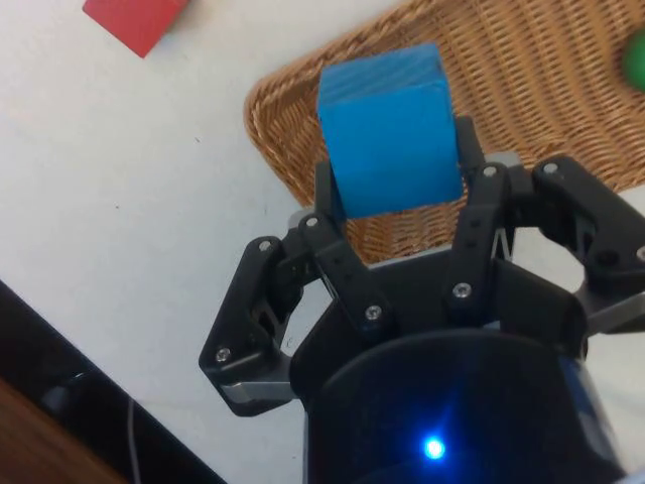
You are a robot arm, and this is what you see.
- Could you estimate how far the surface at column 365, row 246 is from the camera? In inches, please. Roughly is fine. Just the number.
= 20
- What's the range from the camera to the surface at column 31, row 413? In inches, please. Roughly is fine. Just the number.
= 35
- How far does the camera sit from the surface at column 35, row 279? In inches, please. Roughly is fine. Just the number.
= 25
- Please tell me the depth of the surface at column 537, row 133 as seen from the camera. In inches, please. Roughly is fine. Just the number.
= 18
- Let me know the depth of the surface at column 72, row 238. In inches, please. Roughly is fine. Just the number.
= 23
